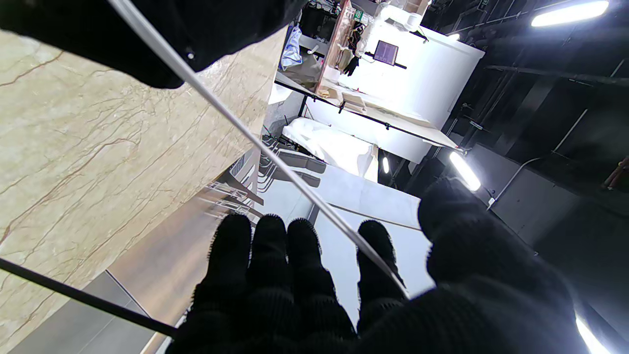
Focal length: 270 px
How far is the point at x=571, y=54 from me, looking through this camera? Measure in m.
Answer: I'd say 2.94 m.
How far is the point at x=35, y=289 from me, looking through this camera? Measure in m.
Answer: I'd say 0.31 m.
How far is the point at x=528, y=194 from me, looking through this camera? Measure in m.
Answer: I'd say 2.71 m.
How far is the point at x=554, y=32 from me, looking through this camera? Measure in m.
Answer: I'd say 3.26 m.
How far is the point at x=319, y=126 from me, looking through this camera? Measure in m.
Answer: I'd say 5.21 m.
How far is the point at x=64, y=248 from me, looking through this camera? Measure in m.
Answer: I'd say 0.33 m.
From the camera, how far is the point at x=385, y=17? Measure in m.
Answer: Maybe 2.31 m.
